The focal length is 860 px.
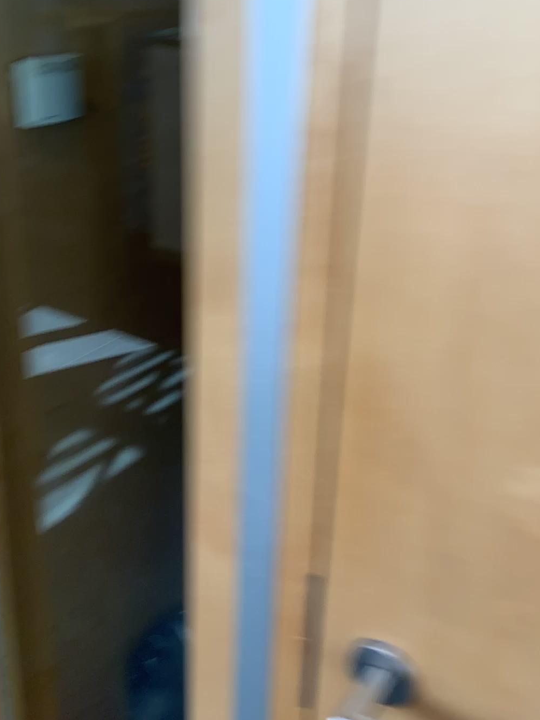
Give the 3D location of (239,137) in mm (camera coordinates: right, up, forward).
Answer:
(-22, 154, 584)

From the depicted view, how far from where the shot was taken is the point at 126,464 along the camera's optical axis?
1472mm

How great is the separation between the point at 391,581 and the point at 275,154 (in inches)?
12.6

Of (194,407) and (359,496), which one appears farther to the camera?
(194,407)

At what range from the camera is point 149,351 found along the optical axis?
1.30 meters

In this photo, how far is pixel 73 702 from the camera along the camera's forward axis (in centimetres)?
150

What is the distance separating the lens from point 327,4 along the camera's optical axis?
499 mm

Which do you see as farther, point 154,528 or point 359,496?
point 154,528

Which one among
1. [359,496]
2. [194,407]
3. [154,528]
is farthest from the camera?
[154,528]

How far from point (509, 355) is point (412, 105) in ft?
0.53

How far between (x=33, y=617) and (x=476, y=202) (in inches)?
43.2

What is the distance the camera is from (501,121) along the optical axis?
0.47 metres

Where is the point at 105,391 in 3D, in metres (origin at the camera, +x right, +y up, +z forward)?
(-0.22, -0.04, 1.17)

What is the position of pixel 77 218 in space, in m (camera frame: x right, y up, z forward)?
(-0.27, 0.20, 1.20)

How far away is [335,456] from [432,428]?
0.09 m

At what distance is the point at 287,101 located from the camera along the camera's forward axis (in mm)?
544

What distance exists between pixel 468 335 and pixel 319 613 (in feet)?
0.94

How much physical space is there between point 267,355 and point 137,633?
1.19 m

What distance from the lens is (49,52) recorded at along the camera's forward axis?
1032 millimetres

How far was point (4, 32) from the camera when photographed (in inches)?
38.5

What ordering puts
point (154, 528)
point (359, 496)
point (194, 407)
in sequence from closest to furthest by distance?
point (359, 496) → point (194, 407) → point (154, 528)

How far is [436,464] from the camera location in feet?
1.91
